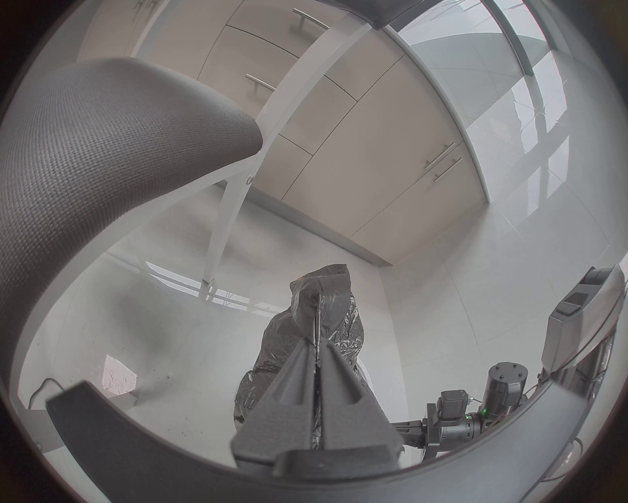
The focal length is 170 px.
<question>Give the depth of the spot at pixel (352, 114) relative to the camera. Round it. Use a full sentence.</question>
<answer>The estimated depth of the spot at pixel (352, 114) from the camera is 42 cm.</answer>
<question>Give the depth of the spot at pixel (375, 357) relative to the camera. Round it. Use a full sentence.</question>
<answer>The estimated depth of the spot at pixel (375, 357) from the camera is 66 cm.</answer>
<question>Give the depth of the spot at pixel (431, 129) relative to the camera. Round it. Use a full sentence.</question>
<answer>The estimated depth of the spot at pixel (431, 129) from the camera is 43 cm.</answer>
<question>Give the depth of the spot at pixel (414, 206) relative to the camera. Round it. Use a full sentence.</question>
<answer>The estimated depth of the spot at pixel (414, 206) from the camera is 68 cm.</answer>
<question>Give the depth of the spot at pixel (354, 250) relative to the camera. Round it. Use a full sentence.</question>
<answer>The estimated depth of the spot at pixel (354, 250) from the camera is 99 cm.</answer>
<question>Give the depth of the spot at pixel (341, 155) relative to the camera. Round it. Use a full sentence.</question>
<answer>The estimated depth of the spot at pixel (341, 155) from the camera is 52 cm.</answer>
